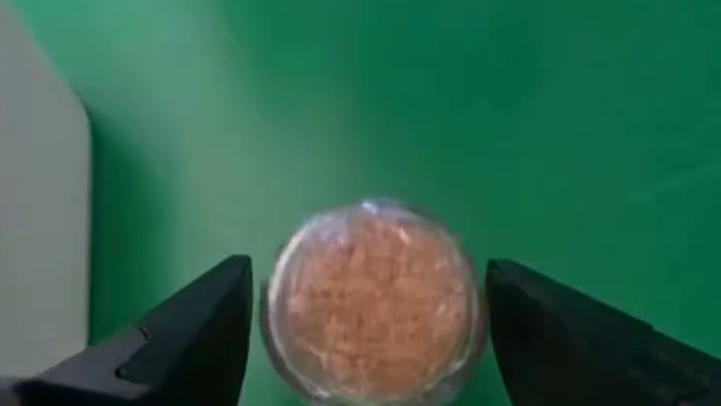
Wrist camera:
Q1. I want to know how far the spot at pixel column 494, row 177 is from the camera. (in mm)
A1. 155mm

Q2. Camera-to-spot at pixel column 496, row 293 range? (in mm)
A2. 103mm

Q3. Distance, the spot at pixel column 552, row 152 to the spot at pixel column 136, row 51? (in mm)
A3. 130mm

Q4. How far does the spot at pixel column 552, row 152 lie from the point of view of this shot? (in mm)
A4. 158mm

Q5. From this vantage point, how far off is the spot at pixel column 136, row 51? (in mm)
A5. 170mm

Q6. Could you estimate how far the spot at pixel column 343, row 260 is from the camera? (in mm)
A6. 90mm

